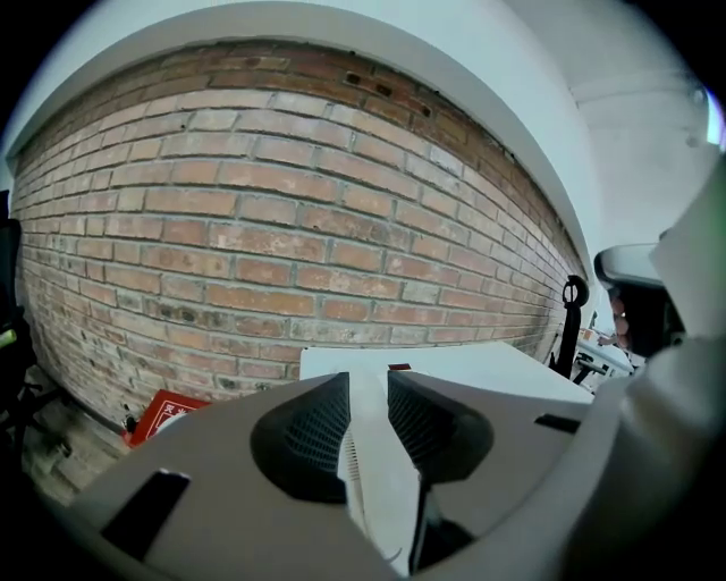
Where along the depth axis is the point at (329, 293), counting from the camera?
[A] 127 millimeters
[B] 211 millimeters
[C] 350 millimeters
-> [C] 350 millimeters
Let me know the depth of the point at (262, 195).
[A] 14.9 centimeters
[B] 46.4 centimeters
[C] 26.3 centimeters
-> [C] 26.3 centimeters
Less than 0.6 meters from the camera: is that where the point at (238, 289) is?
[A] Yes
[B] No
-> [A] Yes
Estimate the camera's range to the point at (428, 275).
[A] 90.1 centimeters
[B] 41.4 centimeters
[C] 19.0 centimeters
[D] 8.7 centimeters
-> [B] 41.4 centimeters
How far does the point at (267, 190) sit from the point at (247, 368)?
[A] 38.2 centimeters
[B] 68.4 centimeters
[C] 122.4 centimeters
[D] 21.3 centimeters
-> [A] 38.2 centimeters
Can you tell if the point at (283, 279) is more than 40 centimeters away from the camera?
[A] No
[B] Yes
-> [A] No
